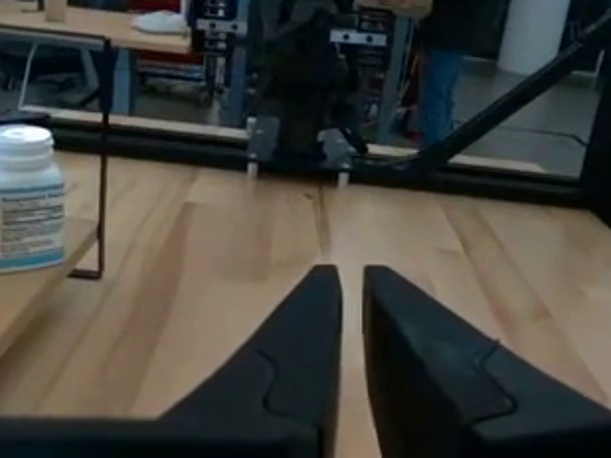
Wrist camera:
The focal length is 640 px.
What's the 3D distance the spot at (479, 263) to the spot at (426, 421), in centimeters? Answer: 54.9 centimeters.
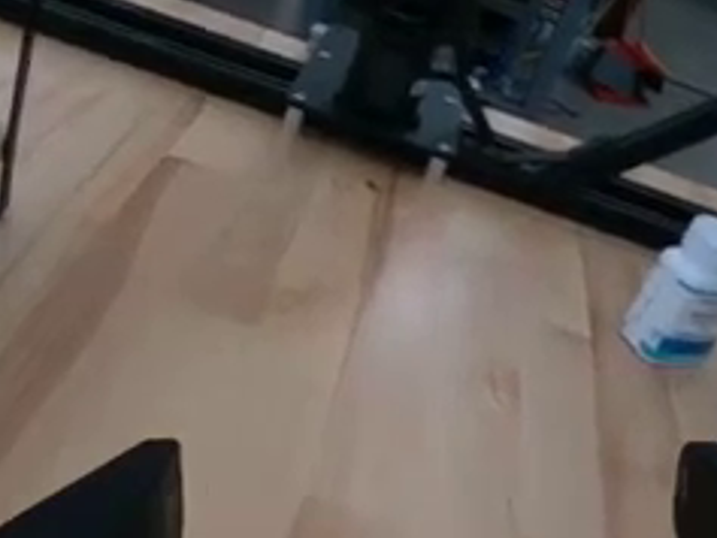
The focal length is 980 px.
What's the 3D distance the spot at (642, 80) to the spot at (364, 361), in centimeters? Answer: 345.1 centimeters.
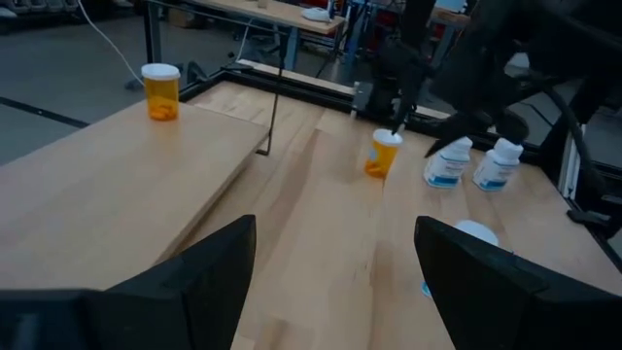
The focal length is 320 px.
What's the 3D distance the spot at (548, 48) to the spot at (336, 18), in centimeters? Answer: 222.2 centimeters.
